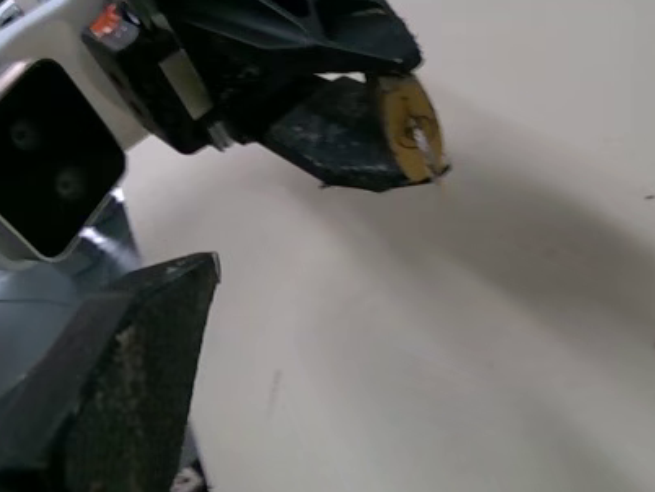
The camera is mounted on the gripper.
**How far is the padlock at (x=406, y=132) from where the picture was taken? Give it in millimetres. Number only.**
136

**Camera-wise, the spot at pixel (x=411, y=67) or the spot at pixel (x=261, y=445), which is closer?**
spot at pixel (x=411, y=67)

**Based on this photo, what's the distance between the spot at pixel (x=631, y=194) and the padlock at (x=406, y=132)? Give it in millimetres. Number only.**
125

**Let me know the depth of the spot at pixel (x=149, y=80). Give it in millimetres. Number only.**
168

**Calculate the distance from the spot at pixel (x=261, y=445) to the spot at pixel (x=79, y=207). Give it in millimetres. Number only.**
132

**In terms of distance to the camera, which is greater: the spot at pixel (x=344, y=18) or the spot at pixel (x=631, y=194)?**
spot at pixel (x=631, y=194)

